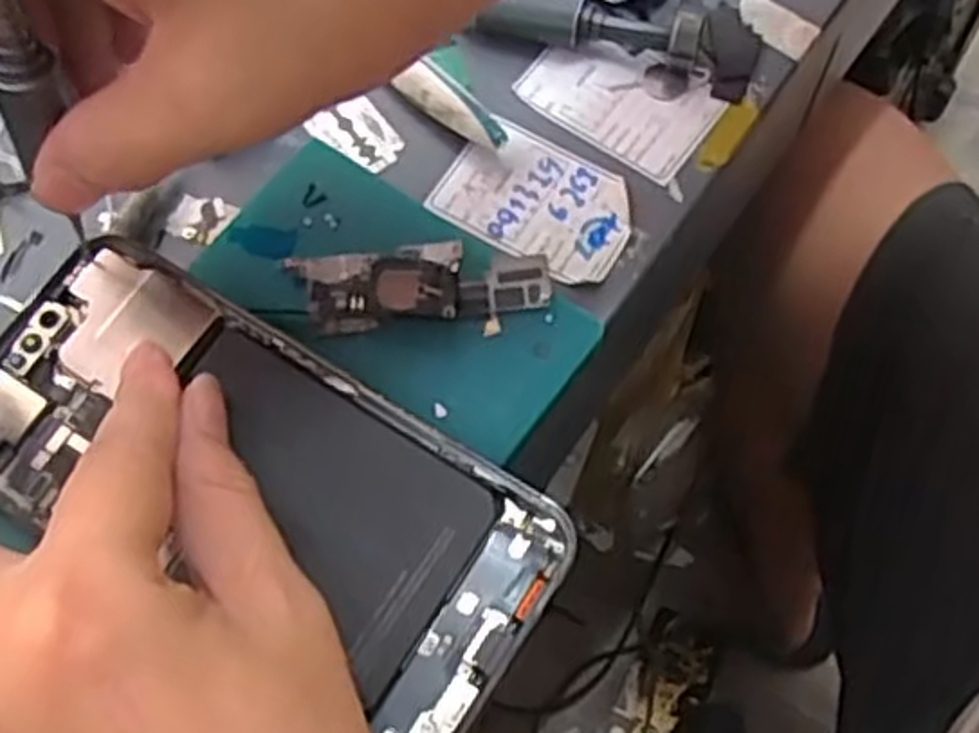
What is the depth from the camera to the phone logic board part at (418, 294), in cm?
29.7
